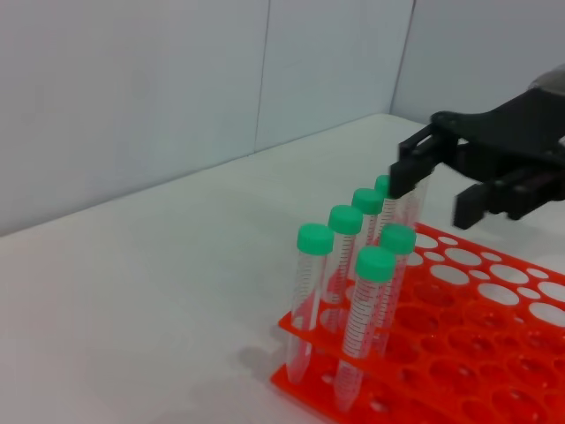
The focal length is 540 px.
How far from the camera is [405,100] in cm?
100.3

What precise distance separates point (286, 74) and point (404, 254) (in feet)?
1.513

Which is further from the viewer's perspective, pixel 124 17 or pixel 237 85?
pixel 237 85

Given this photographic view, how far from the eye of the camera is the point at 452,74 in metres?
0.939

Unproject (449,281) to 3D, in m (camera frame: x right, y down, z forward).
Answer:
(0.137, 0.053, 0.428)

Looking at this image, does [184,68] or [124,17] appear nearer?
[124,17]

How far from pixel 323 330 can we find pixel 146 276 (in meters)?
0.181

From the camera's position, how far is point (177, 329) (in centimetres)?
39.8

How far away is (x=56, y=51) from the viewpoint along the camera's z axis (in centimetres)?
46.0

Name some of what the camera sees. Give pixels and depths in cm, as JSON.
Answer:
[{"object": "rack", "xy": [494, 354], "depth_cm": 33.9}]

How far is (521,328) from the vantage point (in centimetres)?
36.7

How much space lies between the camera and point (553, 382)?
336 mm

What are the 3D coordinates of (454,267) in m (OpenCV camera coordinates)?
(0.138, 0.041, 0.421)

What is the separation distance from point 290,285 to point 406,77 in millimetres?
649

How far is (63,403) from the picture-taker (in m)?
0.327

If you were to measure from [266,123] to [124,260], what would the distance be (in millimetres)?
334

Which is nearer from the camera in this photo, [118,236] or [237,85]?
[118,236]

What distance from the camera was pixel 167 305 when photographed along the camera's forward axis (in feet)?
1.382
